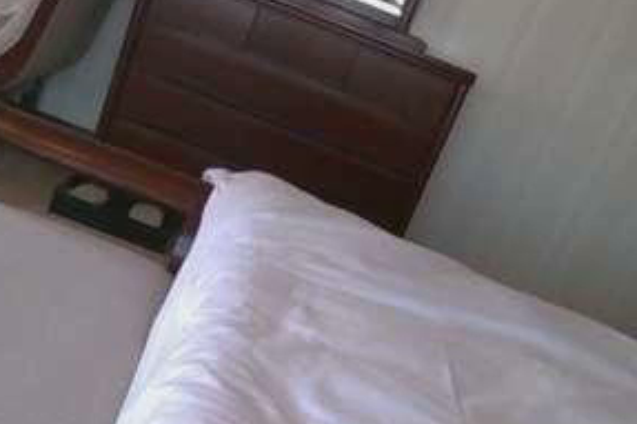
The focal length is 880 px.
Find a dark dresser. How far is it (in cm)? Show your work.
Pixel: (236, 76)
Opposite edges: (127, 43), (441, 147)
Apparent size = sqrt((441 - 127)**2 + (147 - 43)**2) = 331 px
Actual size ~ 113.6 cm
Depth = focal length * actual size / apparent size = 880 * 113.6 / 331 = 302.0 cm
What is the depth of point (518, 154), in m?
3.481
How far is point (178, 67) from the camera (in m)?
3.001
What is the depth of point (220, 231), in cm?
139.4
